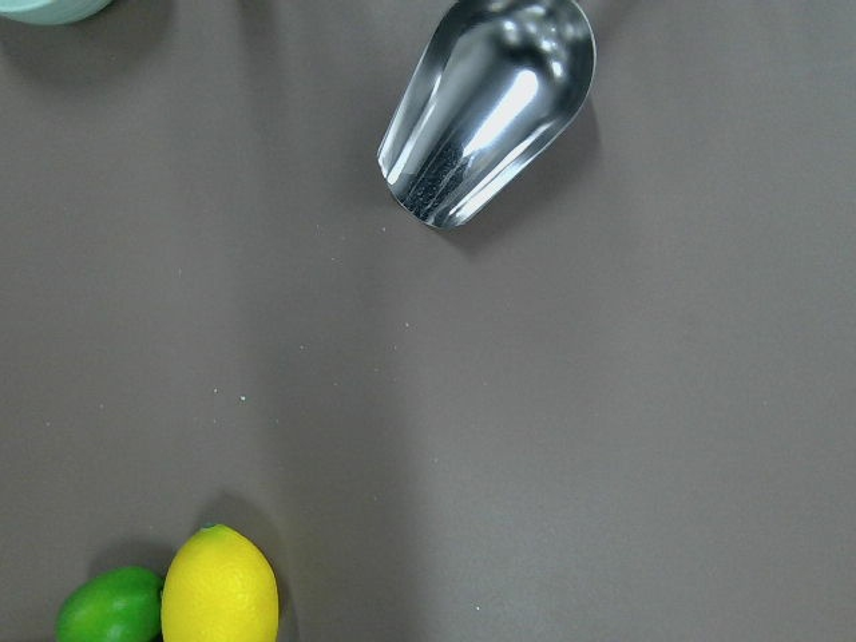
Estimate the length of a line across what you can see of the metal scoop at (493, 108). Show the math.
Actual size ~ 9.2 cm
Opposite edges: (417, 66), (552, 141)
Apparent size = sqrt((552 - 417)**2 + (141 - 66)**2) = 154 px
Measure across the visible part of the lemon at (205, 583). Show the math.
Actual size ~ 6.2 cm
Opposite edges: (165, 583), (274, 583)
Apparent size = 274 - 165 = 109 px
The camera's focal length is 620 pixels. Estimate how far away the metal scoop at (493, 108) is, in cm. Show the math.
Distance = focal length * actual size / apparent size = 620 * 9.2 / 154 = 37.0 cm
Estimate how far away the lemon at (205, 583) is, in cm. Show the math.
Distance = focal length * actual size / apparent size = 620 * 6.2 / 109 = 35.3 cm
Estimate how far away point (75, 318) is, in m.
0.425
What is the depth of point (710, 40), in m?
0.381
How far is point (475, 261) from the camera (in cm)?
39.4
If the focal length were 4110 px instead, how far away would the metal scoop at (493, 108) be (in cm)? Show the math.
Distance = focal length * actual size / apparent size = 4110 * 9.2 / 154 = 245.5 cm
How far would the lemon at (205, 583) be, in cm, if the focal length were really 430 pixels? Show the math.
Distance = focal length * actual size / apparent size = 430 * 6.2 / 109 = 24.5 cm
